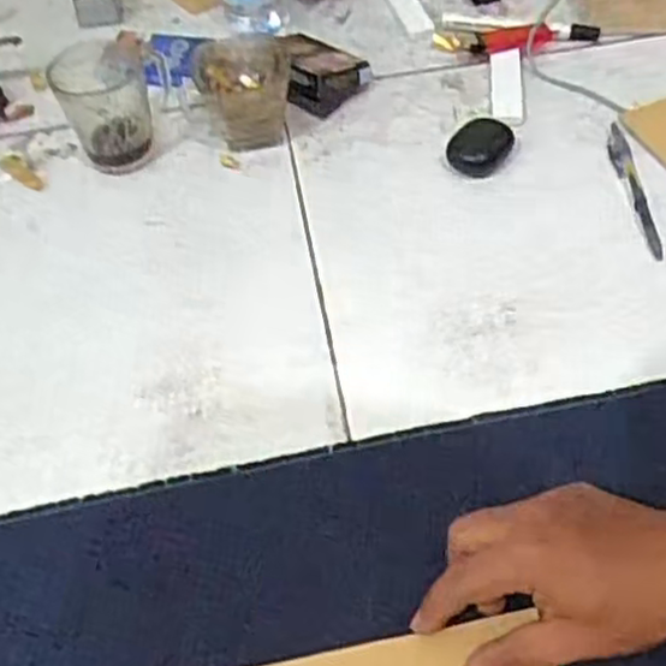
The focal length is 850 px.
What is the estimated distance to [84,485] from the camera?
0.525m

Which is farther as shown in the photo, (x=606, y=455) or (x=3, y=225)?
(x=3, y=225)

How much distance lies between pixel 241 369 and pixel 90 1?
1.628 ft

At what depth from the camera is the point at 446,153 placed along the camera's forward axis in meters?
0.683

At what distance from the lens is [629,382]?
538 millimetres

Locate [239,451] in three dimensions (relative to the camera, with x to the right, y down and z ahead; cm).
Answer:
(-5.8, 7.4, 53.1)

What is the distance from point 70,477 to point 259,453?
0.117 metres

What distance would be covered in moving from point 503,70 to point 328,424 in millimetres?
393

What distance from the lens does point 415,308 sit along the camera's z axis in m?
0.599

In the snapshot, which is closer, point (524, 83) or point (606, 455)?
point (606, 455)

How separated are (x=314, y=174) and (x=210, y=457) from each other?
0.264 m

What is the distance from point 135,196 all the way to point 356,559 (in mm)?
350

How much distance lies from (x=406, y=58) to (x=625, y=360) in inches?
14.98

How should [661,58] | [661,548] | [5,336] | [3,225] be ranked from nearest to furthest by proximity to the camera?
[661,548] < [5,336] < [3,225] < [661,58]

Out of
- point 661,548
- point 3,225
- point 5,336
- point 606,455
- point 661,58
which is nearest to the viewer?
point 661,548

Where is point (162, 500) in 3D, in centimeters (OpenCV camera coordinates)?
(-10.3, 10.1, 51.4)

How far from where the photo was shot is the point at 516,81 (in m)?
0.734

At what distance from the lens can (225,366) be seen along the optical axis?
575 mm

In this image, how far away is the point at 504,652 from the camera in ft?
1.376

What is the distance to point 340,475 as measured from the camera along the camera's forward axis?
523mm

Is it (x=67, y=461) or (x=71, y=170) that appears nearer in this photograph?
(x=67, y=461)

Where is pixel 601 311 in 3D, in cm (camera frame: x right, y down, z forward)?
(18.5, -1.4, 57.5)

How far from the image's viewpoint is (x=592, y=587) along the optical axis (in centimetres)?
39.2
